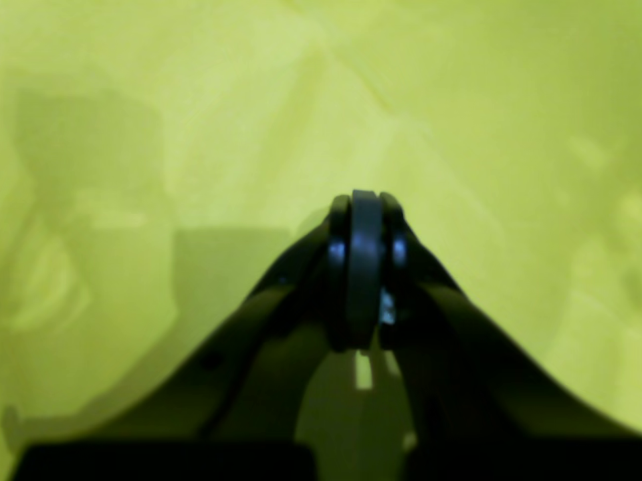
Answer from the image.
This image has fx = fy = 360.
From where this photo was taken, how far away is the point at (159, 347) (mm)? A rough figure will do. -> Around 125 millimetres
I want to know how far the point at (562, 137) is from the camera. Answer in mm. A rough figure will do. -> Around 154 millimetres
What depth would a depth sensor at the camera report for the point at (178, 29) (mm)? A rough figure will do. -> Around 142 millimetres
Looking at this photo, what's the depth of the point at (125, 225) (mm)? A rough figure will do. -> Around 132 millimetres
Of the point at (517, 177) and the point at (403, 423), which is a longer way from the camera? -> The point at (517, 177)
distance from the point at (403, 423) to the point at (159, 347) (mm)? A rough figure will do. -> Around 88 millimetres
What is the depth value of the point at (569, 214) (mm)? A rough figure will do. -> Around 148 millimetres
